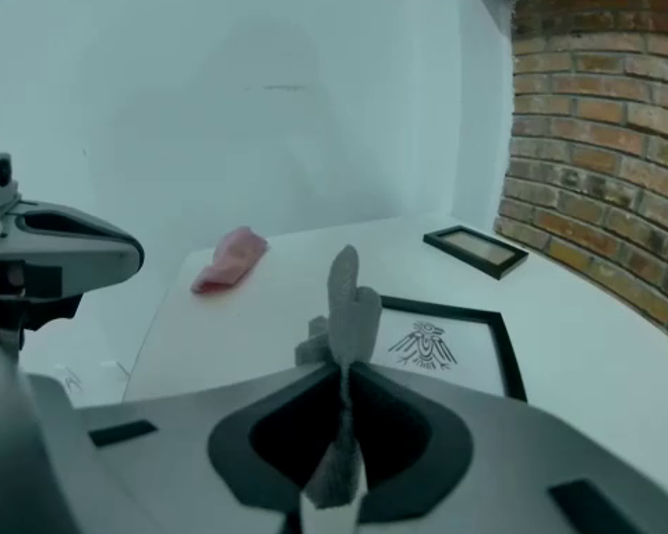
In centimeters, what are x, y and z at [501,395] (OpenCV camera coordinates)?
(11.6, 9.2, 11.0)

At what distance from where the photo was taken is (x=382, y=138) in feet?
1.593

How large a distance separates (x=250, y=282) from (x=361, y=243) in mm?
195

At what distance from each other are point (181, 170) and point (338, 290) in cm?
46.4

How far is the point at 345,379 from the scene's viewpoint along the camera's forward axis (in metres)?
0.100

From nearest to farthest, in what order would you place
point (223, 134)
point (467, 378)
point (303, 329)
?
point (467, 378), point (303, 329), point (223, 134)

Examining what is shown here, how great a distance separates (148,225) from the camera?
15.26 inches

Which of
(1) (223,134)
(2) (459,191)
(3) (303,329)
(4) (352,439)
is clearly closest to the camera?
(4) (352,439)

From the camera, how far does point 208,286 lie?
25.9 centimetres

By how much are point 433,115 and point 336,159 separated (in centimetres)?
28.6

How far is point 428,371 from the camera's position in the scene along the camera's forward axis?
0.139 m

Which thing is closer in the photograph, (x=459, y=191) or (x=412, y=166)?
(x=459, y=191)

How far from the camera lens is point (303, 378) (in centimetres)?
8.8

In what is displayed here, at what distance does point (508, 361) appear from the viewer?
0.424 ft

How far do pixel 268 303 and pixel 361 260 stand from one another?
148 mm

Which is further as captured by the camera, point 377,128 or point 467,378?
point 377,128

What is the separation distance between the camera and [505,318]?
0.596 feet

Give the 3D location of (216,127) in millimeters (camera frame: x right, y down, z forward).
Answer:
(-249, -289, 360)

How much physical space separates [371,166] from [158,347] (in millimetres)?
558

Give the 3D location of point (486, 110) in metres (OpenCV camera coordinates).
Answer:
(0.380, -0.392, 0.375)

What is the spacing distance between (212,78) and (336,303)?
51.3cm

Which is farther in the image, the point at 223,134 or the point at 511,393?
the point at 223,134

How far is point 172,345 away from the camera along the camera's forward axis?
0.583 feet
